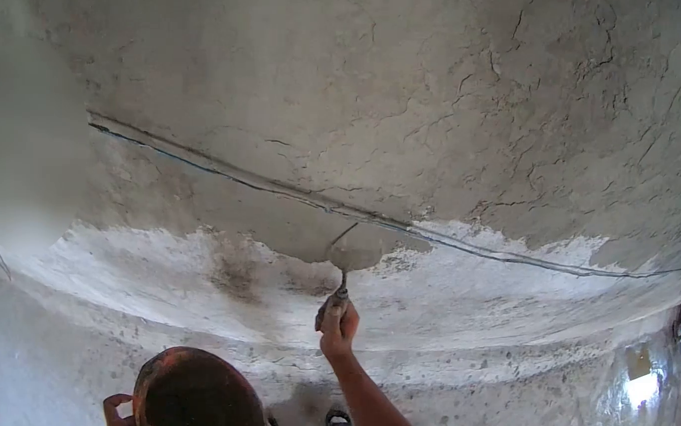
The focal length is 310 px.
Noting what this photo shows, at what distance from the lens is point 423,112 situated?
0.285 metres

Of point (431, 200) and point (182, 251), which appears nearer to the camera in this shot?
point (431, 200)

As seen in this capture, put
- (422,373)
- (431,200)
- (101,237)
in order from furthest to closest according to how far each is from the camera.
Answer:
(422,373)
(101,237)
(431,200)

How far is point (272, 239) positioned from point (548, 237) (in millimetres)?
479

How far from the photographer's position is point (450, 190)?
376mm

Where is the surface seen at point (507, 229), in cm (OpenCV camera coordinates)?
(26.5, 2.6, 43.6)

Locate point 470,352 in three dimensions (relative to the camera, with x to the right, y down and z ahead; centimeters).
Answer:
(67.0, 70.4, 134.7)

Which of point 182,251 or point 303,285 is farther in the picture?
point 303,285

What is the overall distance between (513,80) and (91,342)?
1866mm

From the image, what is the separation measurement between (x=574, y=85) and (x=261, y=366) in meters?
1.461

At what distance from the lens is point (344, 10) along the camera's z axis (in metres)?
0.205

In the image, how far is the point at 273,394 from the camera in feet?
4.118

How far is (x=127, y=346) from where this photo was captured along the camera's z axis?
1.183 m

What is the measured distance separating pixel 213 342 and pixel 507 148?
54.89 inches

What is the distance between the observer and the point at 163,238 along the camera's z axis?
523 millimetres

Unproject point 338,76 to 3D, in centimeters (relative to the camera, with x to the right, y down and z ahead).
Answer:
(0.0, -12.1, 25.7)

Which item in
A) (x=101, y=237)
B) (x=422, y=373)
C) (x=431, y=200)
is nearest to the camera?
(x=431, y=200)

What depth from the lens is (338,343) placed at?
0.526m

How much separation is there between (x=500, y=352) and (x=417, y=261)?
1246mm

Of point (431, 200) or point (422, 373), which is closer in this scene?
point (431, 200)

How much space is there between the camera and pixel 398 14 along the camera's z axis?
0.673 feet

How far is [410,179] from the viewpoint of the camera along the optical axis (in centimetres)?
36.8

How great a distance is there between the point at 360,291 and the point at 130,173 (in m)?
0.507
